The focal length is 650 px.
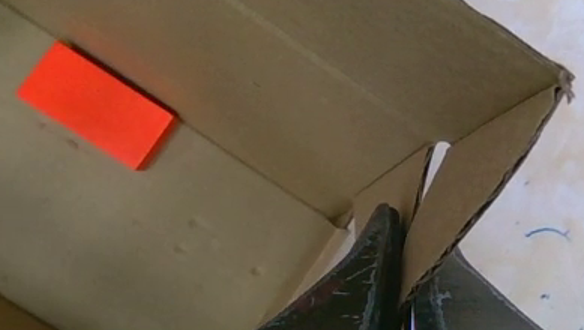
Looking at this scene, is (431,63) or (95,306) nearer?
(431,63)

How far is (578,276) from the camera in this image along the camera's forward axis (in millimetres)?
269

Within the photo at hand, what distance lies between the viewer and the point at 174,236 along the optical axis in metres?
0.26

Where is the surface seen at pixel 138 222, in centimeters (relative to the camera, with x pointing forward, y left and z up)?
(26.4, 5.6, -2.1)

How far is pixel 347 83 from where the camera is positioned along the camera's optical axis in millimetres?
151

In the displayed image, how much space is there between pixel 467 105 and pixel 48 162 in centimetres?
18.6

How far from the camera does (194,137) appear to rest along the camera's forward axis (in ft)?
0.87

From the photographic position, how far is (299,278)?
0.867 ft

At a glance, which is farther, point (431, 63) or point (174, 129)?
point (174, 129)

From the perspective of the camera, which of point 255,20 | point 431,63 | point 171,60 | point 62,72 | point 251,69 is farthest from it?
point 62,72

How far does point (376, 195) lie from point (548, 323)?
133 millimetres

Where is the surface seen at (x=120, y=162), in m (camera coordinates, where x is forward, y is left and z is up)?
(0.265, 0.063, 0.001)

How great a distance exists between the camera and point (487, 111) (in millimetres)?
124

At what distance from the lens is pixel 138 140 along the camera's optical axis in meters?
0.25

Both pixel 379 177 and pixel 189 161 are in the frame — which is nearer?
pixel 379 177

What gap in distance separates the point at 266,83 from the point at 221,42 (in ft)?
0.05

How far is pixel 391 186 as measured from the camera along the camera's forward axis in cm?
16.8

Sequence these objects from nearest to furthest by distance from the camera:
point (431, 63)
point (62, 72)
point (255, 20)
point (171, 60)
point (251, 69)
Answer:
point (431, 63) < point (255, 20) < point (251, 69) < point (171, 60) < point (62, 72)

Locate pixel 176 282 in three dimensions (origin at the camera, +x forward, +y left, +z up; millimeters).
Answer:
(263, 42, -44)

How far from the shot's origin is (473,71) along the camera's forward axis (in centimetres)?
11.6

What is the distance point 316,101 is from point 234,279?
11.4 cm

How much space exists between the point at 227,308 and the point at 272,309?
0.056 feet

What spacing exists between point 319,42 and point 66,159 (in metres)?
0.15
